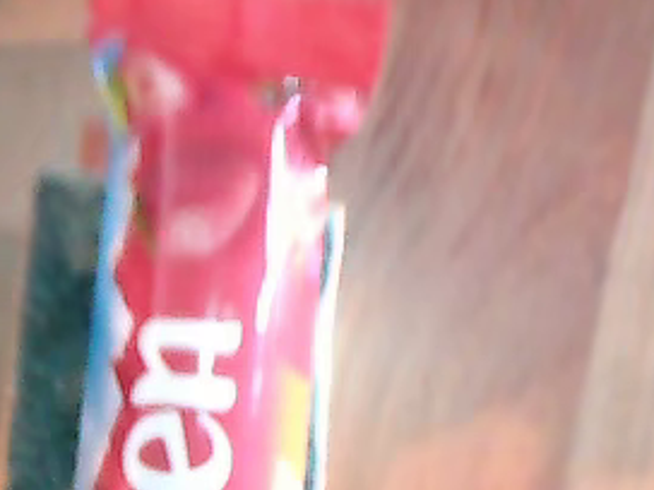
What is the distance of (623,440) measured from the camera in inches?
7.73

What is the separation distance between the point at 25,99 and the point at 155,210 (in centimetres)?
6.6

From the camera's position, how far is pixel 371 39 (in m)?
0.17

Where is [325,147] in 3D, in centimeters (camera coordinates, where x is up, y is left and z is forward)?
(1.5, 0.0, 16.8)

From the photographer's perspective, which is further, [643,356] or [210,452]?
[643,356]

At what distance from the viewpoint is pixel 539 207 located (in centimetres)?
20.8

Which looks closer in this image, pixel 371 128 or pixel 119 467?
pixel 119 467

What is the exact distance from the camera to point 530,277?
8.02 inches

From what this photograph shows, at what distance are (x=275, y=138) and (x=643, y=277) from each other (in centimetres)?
8.3

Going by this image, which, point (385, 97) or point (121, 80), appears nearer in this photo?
point (121, 80)

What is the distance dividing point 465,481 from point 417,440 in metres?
0.01

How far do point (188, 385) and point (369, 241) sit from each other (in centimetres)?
6.9

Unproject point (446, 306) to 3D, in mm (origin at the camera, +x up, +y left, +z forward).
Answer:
(-11, -21, 200)

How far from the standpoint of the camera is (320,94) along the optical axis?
0.17m

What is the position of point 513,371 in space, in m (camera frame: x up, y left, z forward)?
(-0.023, -0.033, 0.198)

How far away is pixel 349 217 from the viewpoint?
0.668 feet

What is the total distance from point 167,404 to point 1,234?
7.0 cm

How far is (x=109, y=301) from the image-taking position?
149mm

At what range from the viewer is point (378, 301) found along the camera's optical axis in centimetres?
19.9

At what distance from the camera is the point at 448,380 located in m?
0.20

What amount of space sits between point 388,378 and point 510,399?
0.02 m
